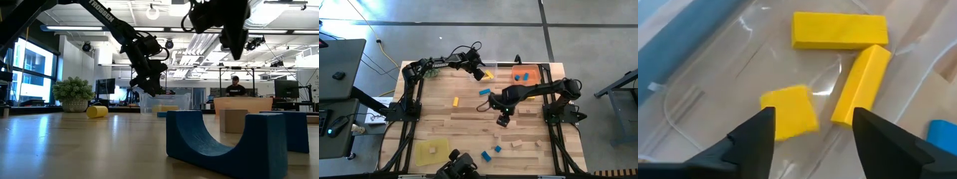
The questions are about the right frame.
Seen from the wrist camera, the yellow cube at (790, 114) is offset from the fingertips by 15mm to the left.
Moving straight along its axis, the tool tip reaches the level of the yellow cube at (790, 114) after 33mm.
